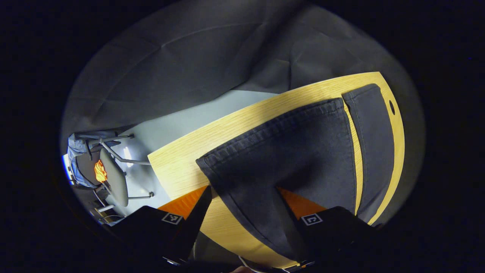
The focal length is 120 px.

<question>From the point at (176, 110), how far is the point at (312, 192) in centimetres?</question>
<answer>103.9 centimetres</answer>
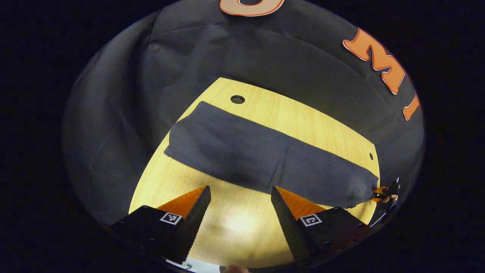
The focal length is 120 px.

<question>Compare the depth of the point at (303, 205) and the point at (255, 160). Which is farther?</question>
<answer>the point at (255, 160)</answer>
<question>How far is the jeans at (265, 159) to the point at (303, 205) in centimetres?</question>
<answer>18.3 centimetres</answer>
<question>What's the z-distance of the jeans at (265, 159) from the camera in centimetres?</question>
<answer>26.8 centimetres</answer>
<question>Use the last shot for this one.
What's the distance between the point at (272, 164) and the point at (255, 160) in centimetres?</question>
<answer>4.1 centimetres</answer>
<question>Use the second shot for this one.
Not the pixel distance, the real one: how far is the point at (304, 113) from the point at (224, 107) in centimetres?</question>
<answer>27.0 centimetres</answer>
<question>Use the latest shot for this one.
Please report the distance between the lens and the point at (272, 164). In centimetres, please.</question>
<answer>26.5 centimetres</answer>
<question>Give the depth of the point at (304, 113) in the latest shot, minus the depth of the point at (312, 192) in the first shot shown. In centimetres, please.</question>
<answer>25.0 centimetres</answer>
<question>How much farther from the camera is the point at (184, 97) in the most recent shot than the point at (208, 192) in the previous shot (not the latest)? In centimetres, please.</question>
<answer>29.7 centimetres</answer>
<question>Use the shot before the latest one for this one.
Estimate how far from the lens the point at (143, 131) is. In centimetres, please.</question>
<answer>101.2 centimetres</answer>
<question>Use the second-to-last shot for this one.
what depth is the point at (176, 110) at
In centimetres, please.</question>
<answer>87.1 centimetres</answer>
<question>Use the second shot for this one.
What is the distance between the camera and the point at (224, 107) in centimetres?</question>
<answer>32.8 centimetres</answer>
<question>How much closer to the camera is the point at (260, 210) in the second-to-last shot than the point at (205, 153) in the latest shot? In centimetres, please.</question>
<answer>11.8 centimetres</answer>
